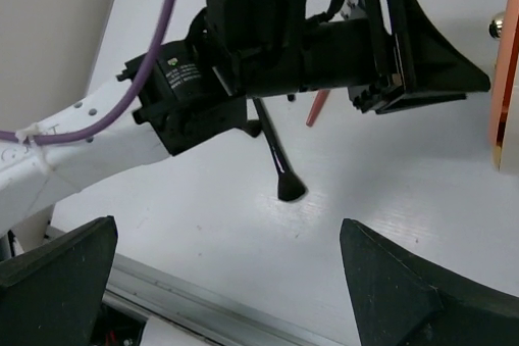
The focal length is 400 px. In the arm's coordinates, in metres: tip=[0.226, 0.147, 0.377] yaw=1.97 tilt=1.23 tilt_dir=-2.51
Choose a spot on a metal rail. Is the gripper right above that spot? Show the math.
Metal rail: pixel (243, 327)
Spot straight below the gripper: (420, 272)
Error right in the picture ≈ -0.234 m
Error up in the picture ≈ -0.065 m
Picture right, in the arm's axes = (cos(yaw), sin(yaw)) = (cos(1.97), sin(1.97)) = (-0.389, 0.921)
Picture up, in the arm's axes = (-sin(yaw), cos(yaw)) = (-0.921, -0.389)
Move = error right · picture right + error up · picture up = -0.234 · (-0.389, 0.921) + (-0.065) · (-0.921, -0.389) = (0.151, -0.190) m
Target = tip + move = (0.226, 0.147) + (0.151, -0.190) = (0.377, -0.043) m
Distance to move = √(0.151² + (-0.190)²) = 0.243 m
Lined up (within 0.02 m)? 0.243 ≥ 0.02, so no
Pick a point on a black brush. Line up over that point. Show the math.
Black brush: pixel (278, 155)
Spot straight below the gripper: (420, 272)
Error right in the picture ≈ -0.162 m
Error up in the picture ≈ 0.162 m
Picture right, in the arm's axes = (cos(yaw), sin(yaw)) = (cos(1.97), sin(1.97)) = (-0.389, 0.921)
Picture up, in the arm's axes = (-sin(yaw), cos(yaw)) = (-0.921, -0.389)
Move = error right · picture right + error up · picture up = -0.162 · (-0.389, 0.921) + 0.162 · (-0.921, -0.389) = (-0.086, -0.212) m
Target = tip + move = (0.226, 0.147) + (-0.086, -0.212) = (0.140, -0.065) m
Distance to move = √((-0.086)² + (-0.212)²) = 0.229 m
Lined up to begin with (within 0.02 m)? 0.229 ≥ 0.02, so no
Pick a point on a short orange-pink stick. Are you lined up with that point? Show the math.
Short orange-pink stick: pixel (316, 108)
Spot straight below the gripper: (420, 272)
Error right in the picture ≈ -0.105 m
Error up in the picture ≈ 0.219 m
Picture right, in the arm's axes = (cos(yaw), sin(yaw)) = (cos(1.97), sin(1.97)) = (-0.389, 0.921)
Picture up, in the arm's axes = (-sin(yaw), cos(yaw)) = (-0.921, -0.389)
Move = error right · picture right + error up · picture up = -0.105 · (-0.389, 0.921) + 0.219 · (-0.921, -0.389) = (-0.161, -0.182) m
Target = tip + move = (0.226, 0.147) + (-0.161, -0.182) = (0.065, -0.035) m
Distance to move = √((-0.161)² + (-0.182)²) = 0.243 m
Lined up (within 0.02 m)? 0.243 ≥ 0.02, so no
